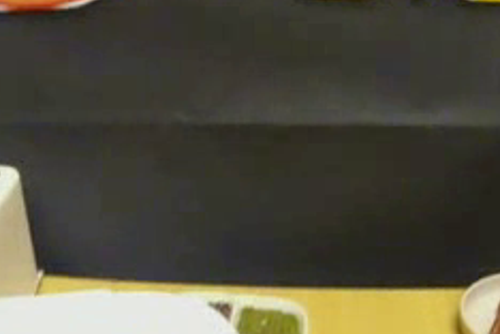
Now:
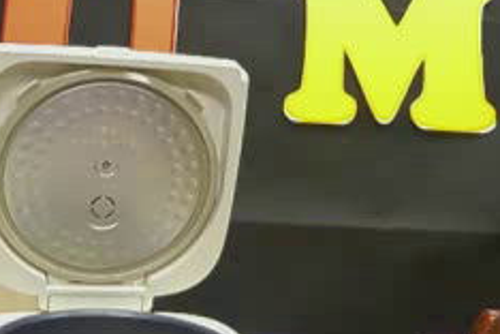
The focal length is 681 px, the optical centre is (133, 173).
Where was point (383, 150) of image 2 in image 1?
[421, 28]
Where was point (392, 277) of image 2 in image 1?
[443, 186]
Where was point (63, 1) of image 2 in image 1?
out of view
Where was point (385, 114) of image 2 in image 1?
out of view
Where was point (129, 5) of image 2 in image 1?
out of view
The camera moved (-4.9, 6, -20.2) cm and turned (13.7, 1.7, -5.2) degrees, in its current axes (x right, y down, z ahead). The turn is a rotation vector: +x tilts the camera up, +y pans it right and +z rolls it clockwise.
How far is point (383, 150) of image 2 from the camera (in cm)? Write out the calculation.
Same point in image 1: (421, 28)
Lens distortion: too large to triangulate
Depth by eye ~ 93.4 cm
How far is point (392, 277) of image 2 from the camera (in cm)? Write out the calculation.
Same point in image 1: (443, 186)
Lens distortion: too large to triangulate
Depth by eye ~ 93.5 cm
